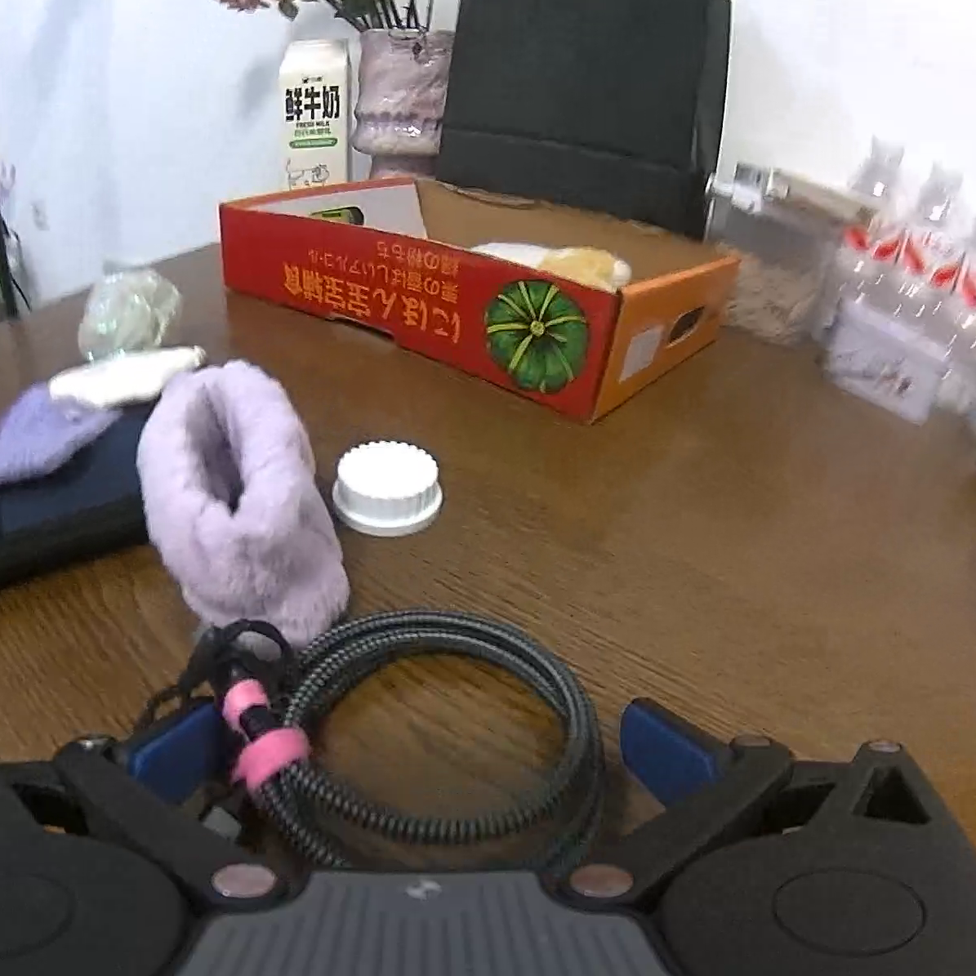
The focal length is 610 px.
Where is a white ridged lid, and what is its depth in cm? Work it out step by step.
Position in the image: (389, 488)
Edge pixels: (332, 488), (441, 488)
Size in pixels = 441 − 332 = 109 px
Physical size ≈ 4.0 cm
Distance from the camera = focal length × physical size / size in pixels = 610 × 4.0 / 109 = 22.4 cm
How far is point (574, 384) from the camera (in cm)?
27.8
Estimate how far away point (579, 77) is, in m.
0.39
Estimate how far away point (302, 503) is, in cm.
14.9
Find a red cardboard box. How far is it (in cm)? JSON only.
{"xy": [465, 314], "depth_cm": 29.8}
